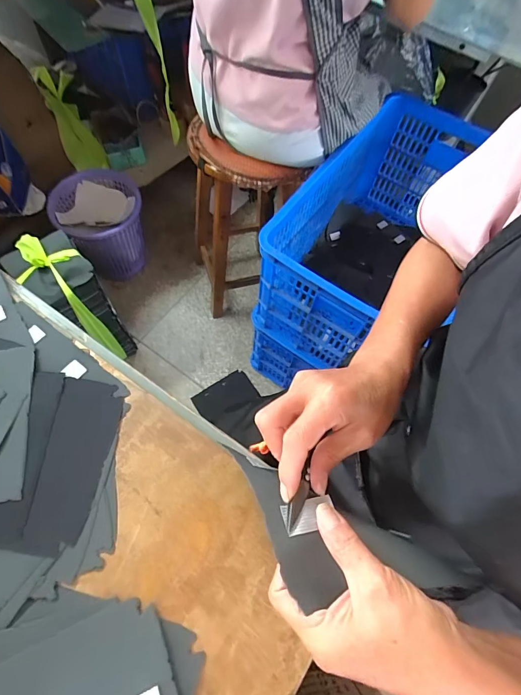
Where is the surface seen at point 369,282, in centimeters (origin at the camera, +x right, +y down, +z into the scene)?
(29.9, -17.7, 101.1)

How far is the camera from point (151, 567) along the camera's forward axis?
1.080 ft

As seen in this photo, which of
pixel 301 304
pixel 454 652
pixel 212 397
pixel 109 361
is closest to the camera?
pixel 454 652

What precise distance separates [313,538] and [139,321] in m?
1.225

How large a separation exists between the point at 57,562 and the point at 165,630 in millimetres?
114

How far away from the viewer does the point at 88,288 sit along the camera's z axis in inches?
35.88

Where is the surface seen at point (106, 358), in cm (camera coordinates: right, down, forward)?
(-18.1, 1.3, 42.5)

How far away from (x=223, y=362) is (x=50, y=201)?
79.7 centimetres

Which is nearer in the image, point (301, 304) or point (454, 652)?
point (454, 652)

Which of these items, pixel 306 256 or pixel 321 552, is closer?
pixel 321 552

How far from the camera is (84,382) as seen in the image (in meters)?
0.399

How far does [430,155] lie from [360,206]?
218 mm

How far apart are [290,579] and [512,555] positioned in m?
0.116

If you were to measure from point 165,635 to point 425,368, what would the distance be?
31.8cm

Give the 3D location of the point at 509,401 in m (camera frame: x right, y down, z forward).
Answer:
(0.115, 0.025, 0.171)

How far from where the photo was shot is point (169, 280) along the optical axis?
141.9 cm

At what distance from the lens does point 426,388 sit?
0.965 feet

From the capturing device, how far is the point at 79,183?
4.131 feet

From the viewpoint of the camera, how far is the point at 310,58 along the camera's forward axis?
62.1cm

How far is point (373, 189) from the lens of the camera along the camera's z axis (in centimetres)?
111.6

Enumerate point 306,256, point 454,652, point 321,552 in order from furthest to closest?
point 306,256 > point 321,552 > point 454,652

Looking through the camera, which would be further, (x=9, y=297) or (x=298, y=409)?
(x=9, y=297)

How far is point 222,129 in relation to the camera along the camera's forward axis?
2.590 ft
